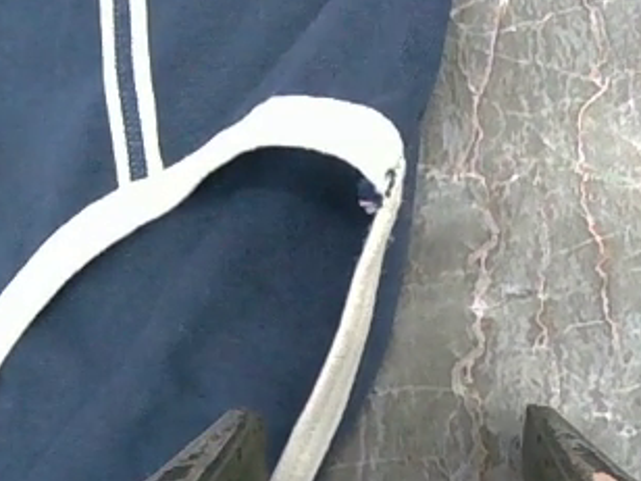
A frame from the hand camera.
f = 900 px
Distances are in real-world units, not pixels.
Checking: how far is point (481, 444) from point (240, 321)? -> 2.0 inches
Depth to point (450, 477), please. -> 6.1 inches
Do you think point (481, 444) or point (107, 190) is closer to the camera? -> point (481, 444)
Can you tell how far point (485, 394) is from the camera? -> 6.0 inches
So how far away from us is point (240, 321) in this picture? -> 6.8 inches
